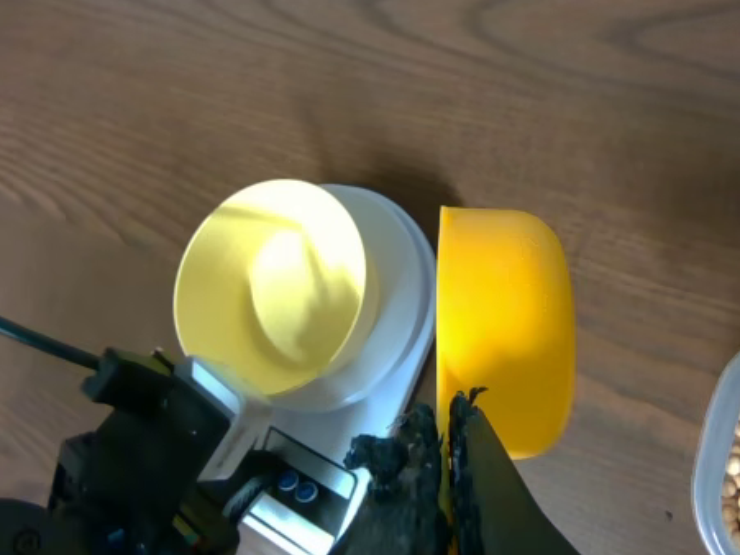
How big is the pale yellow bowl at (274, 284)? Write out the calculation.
Real size: about 11.4 cm
Edges: (225, 202), (316, 377)
Apparent size = sqrt((316 - 225)^2 + (377 - 202)^2) = 197 px
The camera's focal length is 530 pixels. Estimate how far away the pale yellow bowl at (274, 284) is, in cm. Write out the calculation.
Distance from the camera = focal length * real size / apparent size = 530 * 11.4 / 197 = 30.7 cm
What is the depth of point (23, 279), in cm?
45.8
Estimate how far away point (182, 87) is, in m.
0.461
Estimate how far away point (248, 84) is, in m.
0.439
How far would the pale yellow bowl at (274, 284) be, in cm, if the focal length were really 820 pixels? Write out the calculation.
Distance from the camera = focal length * real size / apparent size = 820 * 11.4 / 197 = 47.5 cm
